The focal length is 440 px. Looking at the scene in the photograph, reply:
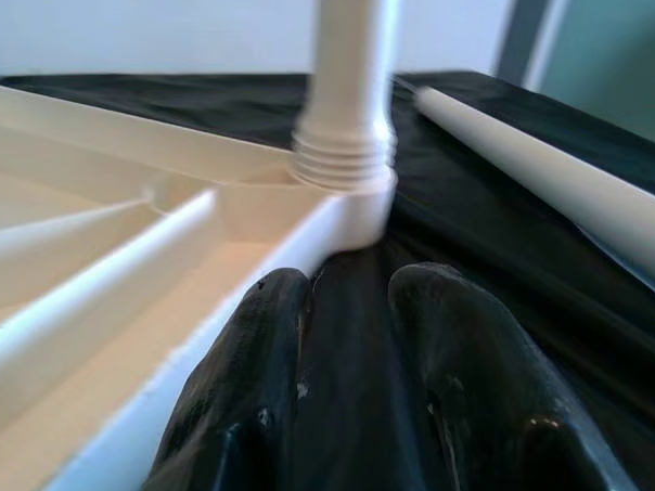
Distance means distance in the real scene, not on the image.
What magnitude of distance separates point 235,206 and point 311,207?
0.038 metres

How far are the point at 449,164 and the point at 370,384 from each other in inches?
8.17

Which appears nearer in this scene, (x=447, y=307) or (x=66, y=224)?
(x=447, y=307)

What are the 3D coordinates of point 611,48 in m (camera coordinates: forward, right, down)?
(0.802, 0.515, -0.359)

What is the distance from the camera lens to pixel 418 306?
0.272 feet

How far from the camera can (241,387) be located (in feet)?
0.197

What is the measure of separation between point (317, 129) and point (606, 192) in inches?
6.37

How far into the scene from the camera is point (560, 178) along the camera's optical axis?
0.861 feet

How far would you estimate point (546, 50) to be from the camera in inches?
27.60

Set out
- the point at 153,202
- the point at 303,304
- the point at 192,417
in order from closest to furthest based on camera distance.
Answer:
the point at 192,417 < the point at 303,304 < the point at 153,202

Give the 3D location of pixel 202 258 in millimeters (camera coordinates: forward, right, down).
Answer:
(213, -61, 6)

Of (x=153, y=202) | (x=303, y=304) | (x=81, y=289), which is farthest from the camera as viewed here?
(x=153, y=202)

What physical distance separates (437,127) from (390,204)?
0.163 meters

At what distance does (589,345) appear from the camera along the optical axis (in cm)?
19.6

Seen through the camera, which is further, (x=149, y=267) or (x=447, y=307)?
(x=149, y=267)

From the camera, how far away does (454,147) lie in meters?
0.346

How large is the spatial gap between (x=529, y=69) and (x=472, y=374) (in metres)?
0.764

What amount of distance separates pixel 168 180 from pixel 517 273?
18.3 centimetres

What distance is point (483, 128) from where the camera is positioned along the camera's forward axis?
0.316m

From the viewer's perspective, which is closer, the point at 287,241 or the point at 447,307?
the point at 447,307

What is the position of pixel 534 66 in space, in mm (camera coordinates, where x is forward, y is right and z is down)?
(703, 330, -286)

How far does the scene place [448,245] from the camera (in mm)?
238

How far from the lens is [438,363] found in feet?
0.233
